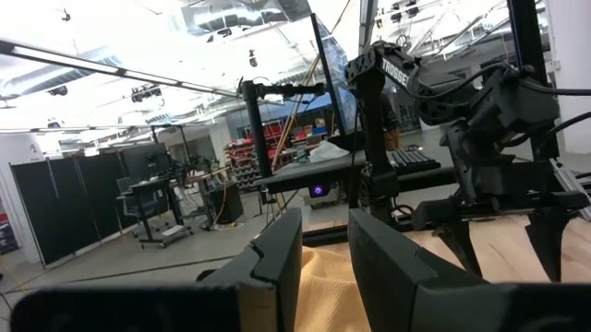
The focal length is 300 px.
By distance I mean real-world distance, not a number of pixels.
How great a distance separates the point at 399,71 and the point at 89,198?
531.6 centimetres

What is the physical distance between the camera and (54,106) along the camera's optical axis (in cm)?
471.4

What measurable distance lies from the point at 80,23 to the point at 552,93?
4.483m

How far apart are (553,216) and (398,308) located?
38.7cm

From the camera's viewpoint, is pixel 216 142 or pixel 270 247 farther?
pixel 216 142

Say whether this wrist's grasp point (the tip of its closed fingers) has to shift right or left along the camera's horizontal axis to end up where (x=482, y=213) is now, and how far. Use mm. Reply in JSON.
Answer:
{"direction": "right", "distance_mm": 214}

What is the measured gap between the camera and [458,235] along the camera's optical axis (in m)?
0.357

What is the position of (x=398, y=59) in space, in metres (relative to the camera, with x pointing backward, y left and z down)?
(-0.503, -0.169, -0.185)

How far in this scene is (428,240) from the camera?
0.643 meters

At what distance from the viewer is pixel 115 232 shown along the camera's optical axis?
480.2 centimetres

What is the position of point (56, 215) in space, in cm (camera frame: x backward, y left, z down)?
(-414.2, 338.3, 65.1)

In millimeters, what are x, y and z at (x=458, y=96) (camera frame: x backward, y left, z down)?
(-389, -210, -95)

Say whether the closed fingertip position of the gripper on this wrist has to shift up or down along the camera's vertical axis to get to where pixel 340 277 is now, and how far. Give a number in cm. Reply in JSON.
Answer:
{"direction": "down", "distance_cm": 14.9}

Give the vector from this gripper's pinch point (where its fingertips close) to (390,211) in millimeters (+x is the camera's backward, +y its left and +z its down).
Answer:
(-624, -216, 86)

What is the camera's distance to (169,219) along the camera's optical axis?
4.638m

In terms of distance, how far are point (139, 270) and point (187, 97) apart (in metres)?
3.066

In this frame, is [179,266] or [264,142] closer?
[264,142]

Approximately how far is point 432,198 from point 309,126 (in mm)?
3949

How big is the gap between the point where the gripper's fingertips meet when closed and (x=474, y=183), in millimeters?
320

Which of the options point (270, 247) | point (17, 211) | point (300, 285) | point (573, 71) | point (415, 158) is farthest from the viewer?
point (17, 211)

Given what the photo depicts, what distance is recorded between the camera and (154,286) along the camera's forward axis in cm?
3.5

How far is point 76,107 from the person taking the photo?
16.060 feet

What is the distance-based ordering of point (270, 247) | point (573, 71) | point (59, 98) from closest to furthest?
point (270, 247) → point (573, 71) → point (59, 98)

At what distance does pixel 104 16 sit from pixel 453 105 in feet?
13.931

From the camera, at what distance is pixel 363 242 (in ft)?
0.285

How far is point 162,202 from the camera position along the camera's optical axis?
448.3 cm

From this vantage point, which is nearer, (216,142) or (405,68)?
(405,68)
